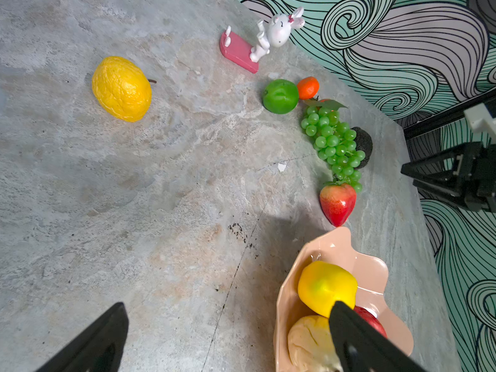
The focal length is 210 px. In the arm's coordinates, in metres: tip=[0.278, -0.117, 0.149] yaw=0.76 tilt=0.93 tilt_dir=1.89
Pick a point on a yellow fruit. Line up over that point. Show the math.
Yellow fruit: pixel (121, 88)
Where the gripper would land: (156, 289)
Offset right in the picture ~ -0.061 m
Offset up in the picture ~ 0.170 m
Picture right, in the arm's axes = (cos(yaw), sin(yaw)) = (cos(0.76), sin(0.76)) = (0.725, 0.689)
Picture up, in the arm's axes = (-sin(yaw), cos(yaw)) = (-0.689, 0.725)
Move = offset right * picture right + offset up * picture up = -0.061 * (0.725, 0.689) + 0.170 * (-0.689, 0.725) = (-0.161, 0.081) m
New position = tip + move = (0.278, -0.117) + (-0.161, 0.081) = (0.117, -0.036) m
Length of the move = sqrt((-0.161)**2 + 0.081**2) = 0.180 m
Already lined up (within 0.02 m)? 0.180 >= 0.02, so no
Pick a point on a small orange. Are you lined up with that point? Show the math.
Small orange: pixel (308, 85)
Where the gripper would land: (156, 289)
Offset right in the picture ~ 0.242 m
Offset up in the picture ~ 0.329 m
Picture right, in the arm's axes = (cos(yaw), sin(yaw)) = (cos(0.76), sin(0.76)) = (0.725, 0.689)
Picture up, in the arm's axes = (-sin(yaw), cos(yaw)) = (-0.689, 0.725)
Move = offset right * picture right + offset up * picture up = 0.242 * (0.725, 0.689) + 0.329 * (-0.689, 0.725) = (-0.051, 0.405) m
New position = tip + move = (0.278, -0.117) + (-0.051, 0.405) = (0.227, 0.288) m
Length of the move = sqrt((-0.051)**2 + 0.405**2) = 0.408 m
Lined up (within 0.02 m)? 0.408 >= 0.02, so no
